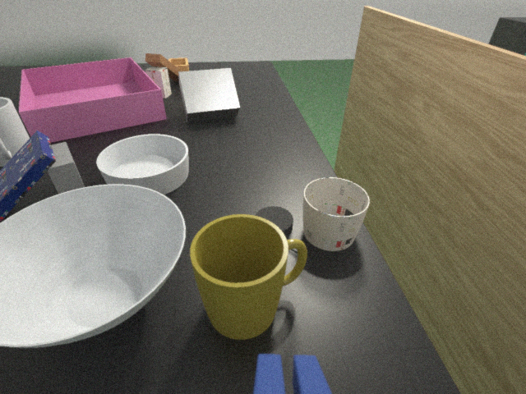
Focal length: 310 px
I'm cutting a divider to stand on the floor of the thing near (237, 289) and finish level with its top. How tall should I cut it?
Approx. 96 millimetres.
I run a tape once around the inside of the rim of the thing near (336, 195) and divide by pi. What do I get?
Approx. 81 millimetres.
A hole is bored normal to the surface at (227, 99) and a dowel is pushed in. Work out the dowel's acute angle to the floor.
Approx. 47 degrees.
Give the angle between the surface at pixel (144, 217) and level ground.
Approx. 56 degrees.
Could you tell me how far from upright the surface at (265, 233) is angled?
Approx. 1 degree.
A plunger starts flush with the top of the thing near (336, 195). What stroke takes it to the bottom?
Approx. 64 millimetres.
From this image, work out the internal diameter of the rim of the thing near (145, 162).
Approx. 140 millimetres.
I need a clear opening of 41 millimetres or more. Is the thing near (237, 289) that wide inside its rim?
Yes.
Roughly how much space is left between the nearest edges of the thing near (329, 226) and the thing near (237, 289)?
Approx. 63 millimetres.
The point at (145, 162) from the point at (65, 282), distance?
Approx. 276 millimetres.
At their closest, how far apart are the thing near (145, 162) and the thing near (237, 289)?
Approx. 199 millimetres.
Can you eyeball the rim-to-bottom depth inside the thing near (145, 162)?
Approx. 40 millimetres.
